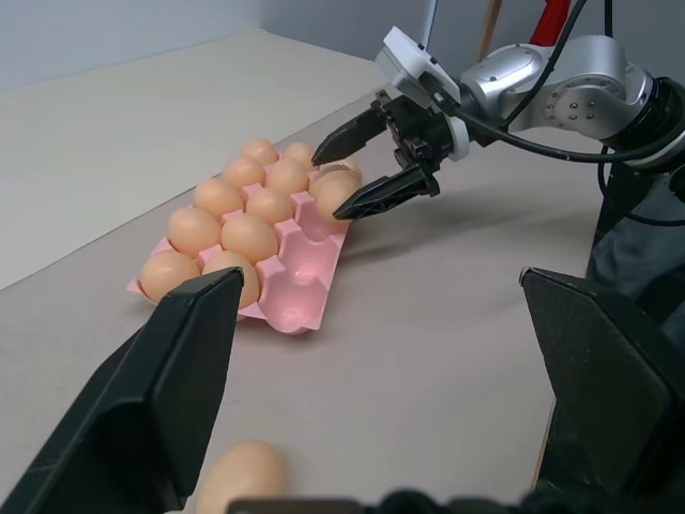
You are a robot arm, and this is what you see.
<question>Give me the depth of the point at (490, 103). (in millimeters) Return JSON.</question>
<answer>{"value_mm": 316}</answer>
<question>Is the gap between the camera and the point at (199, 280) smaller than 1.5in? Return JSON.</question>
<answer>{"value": false}</answer>
